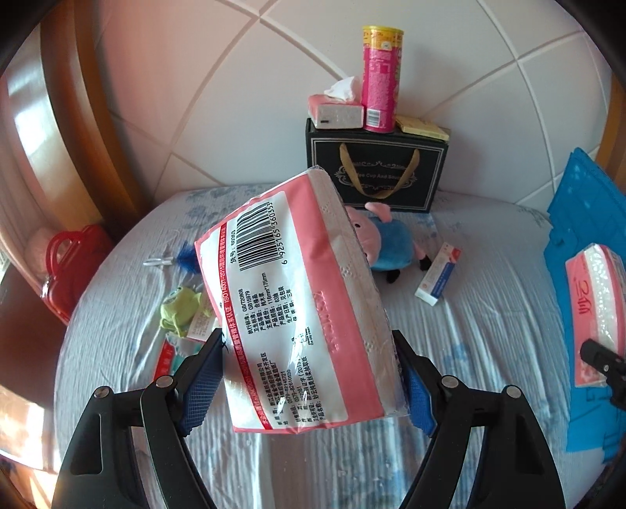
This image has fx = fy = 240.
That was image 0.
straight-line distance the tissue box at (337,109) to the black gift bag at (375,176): 15.5 centimeters
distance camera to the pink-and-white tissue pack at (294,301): 9.2 centimeters
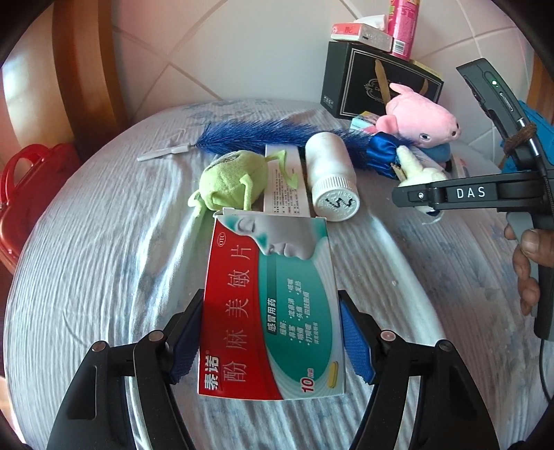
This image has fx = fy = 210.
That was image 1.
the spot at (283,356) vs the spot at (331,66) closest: The spot at (283,356)
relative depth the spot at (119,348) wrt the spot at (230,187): -10.3 centimeters
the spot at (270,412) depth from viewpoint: 10.6 centimeters
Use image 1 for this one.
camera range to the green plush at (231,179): 16.7 centimeters
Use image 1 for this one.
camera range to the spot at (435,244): 20.0 centimeters
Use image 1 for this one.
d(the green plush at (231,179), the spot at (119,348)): 14.2 centimeters
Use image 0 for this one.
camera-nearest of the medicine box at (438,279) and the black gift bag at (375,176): The medicine box
